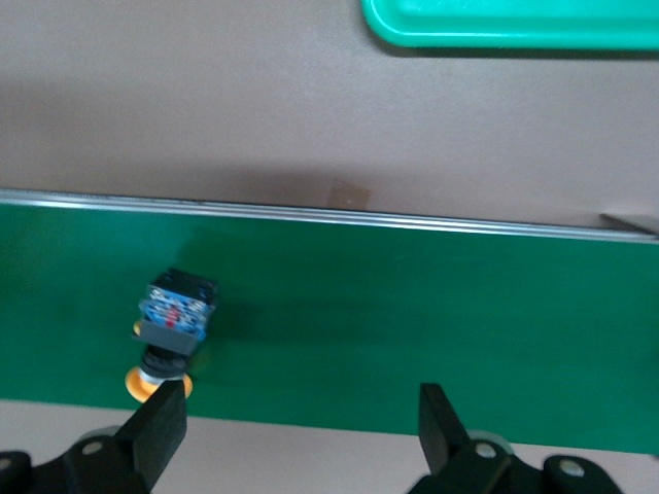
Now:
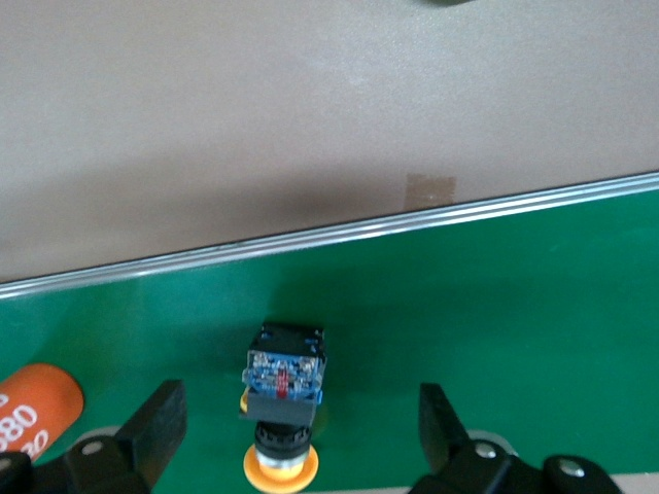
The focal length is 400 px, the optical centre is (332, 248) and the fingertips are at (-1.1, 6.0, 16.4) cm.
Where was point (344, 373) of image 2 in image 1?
[227, 321]
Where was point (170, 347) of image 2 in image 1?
[83, 272]
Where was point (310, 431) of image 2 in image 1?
[187, 360]
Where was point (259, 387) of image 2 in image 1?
[152, 316]
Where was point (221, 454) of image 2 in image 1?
[109, 370]
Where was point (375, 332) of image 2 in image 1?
[261, 294]
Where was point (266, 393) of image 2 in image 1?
[157, 322]
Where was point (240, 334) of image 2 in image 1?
[146, 273]
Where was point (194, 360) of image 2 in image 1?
[102, 285]
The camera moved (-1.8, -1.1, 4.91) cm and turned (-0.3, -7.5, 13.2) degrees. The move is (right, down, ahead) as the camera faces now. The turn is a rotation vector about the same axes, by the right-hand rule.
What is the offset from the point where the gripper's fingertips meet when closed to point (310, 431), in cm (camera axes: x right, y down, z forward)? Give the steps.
Match in image 1: (187, 360)
Lens distortion: small
Corrected for the turn = (187, 360) rotated by (0.3, 7.5, -13.2) degrees = (271, 377)
Shift in y = 377 − 431 = -54 px
Pixels from centre = 377 − 248 = 129 px
Depth = (focal length × move down − pixels from centre × move ahead) ÷ shift = (400 × (-1.1) − 129 × 4.91) ÷ (-54) = (-440 − 633.39) ÷ (-54) = -1073.39 ÷ (-54) = 19.9 cm
Right of the camera = (x − centre x) × depth ÷ focal length = (310 − 332) × 19.9 ÷ 400 = -1.1 cm
Down from the camera = (y − centre y) × depth ÷ focal length = (431 − 248) × 19.9 ÷ 400 = 9.1 cm
Offset = (right, down, depth) − fingertips = (-1.1, 9.1, 19.9) − (-1.1, 6.0, 16.4) = (0.0, 3.1, 3.5) cm
Would closing now pinch that exact spot? no
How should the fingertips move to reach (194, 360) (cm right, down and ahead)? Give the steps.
Match in image 1: (102, 285)
Lens distortion: small
Corrected for the turn = (102, 285) rotated by (0.3, 7.5, -13.2) degrees = (180, 323)
Shift in y = 323 − 360 = -37 px
Pixels from centre = 323 − 248 = 75 px
Depth = (focal length × move down − pixels from centre × move ahead) ÷ shift = (400 × (-1.1) − 75 × 4.91) ÷ (-37) = (-440 − 368.25) ÷ (-37) = -808.25 ÷ (-37) = 21.8 cm
Right of the camera = (x − centre x) × depth ÷ focal length = (194 − 332) × 21.8 ÷ 400 = -7.5 cm
Down from the camera = (y − centre y) × depth ÷ focal length = (360 − 248) × 21.8 ÷ 400 = 6.1 cm
Offset = (right, down, depth) − fingertips = (-7.5, 6.1, 21.8) − (-1.1, 6.0, 16.4) = (-6.4, 0.1, 5.4) cm
Would closing now pinch that exact spot? no
